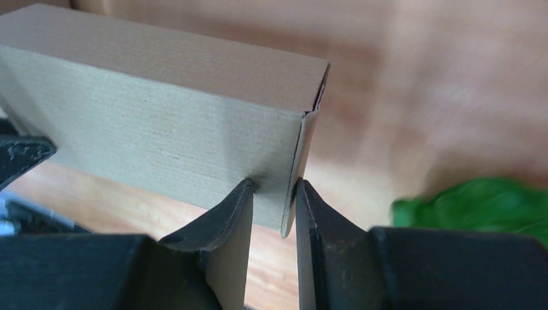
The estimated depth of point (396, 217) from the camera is 21.2 centimetres.
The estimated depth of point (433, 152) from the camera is 18.9 centimetres.
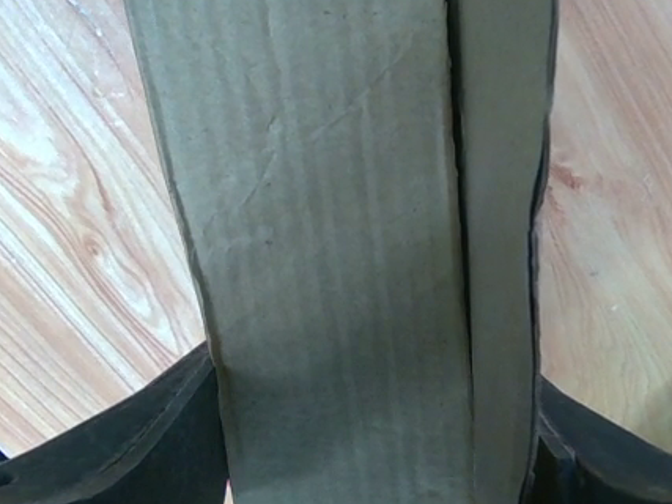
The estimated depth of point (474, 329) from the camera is 12.0 centimetres.
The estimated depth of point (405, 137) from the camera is 10.9 centimetres.
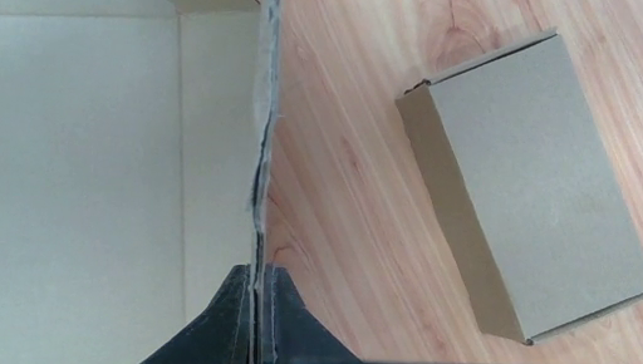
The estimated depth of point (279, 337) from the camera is 9.0 centimetres.
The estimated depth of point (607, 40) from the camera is 42.3 centimetres.
